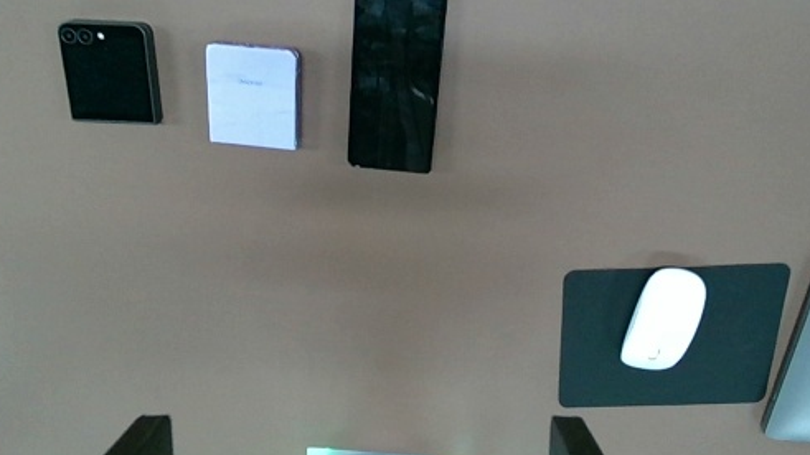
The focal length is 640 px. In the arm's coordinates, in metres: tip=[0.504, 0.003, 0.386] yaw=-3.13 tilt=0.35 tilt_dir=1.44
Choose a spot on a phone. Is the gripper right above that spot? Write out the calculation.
Phone: at (400, 14)
Spot straight below the gripper: (412, 66)
Offset right in the picture ≈ -0.010 m
Offset up in the picture ≈ 0.041 m
Picture right, in the arm's axes = (cos(yaw), sin(yaw)) = (cos(-3.13), sin(-3.13)) = (-1.000, -0.012)
Picture up, in the arm's axes = (-sin(yaw), cos(yaw)) = (0.012, -1.000)
Move = offset right × picture right + offset up × picture up = -0.010 × (-1.000, -0.012) + 0.041 × (0.012, -1.000) = (0.010, -0.041) m
New position = tip + move = (0.504, 0.003) + (0.010, -0.041) = (0.514, -0.038) m
Length of the move = √(0.010² + (-0.041)²) = 0.042 m
Lined up (within 0.02 m)? 0.042 ≥ 0.02, so no
